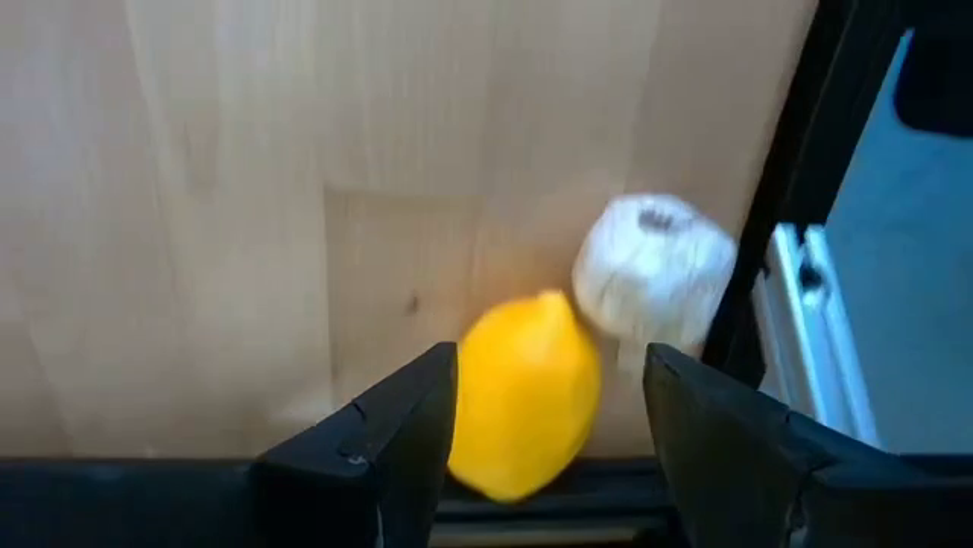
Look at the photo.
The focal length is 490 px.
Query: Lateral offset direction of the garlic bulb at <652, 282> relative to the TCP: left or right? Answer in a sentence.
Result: From the hand's current position, the garlic bulb at <652, 282> is to the right.
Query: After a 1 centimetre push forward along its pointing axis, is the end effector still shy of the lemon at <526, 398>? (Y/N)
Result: Y
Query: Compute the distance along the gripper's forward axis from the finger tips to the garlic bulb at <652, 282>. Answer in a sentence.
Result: Moving straight along its axis, the tool tip reaches the level of the garlic bulb at <652, 282> after 3.5 centimetres.
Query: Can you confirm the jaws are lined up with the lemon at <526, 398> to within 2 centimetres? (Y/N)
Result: N
